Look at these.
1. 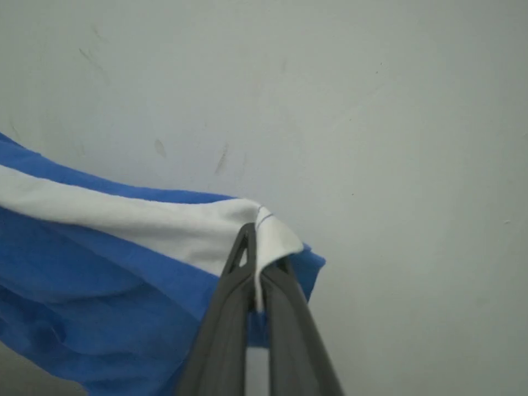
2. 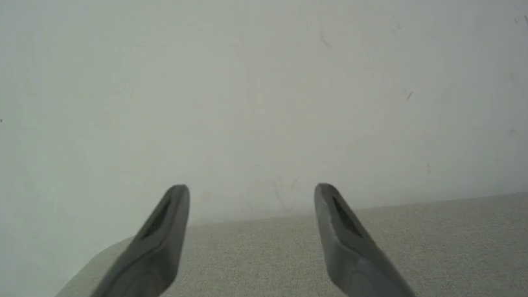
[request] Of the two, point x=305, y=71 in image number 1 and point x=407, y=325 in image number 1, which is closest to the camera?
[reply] Point x=305, y=71 in image number 1.
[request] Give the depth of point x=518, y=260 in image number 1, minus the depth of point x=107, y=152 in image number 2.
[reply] -43.9 centimeters.
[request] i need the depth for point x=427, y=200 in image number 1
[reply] About 19.5 centimeters.
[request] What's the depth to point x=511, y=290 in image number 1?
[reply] About 19.9 centimeters.
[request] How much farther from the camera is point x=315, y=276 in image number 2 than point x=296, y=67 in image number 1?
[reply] 13.7 centimeters.
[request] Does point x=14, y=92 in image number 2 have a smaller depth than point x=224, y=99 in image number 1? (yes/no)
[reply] No.
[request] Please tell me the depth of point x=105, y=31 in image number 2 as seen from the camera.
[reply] About 53.1 centimeters.
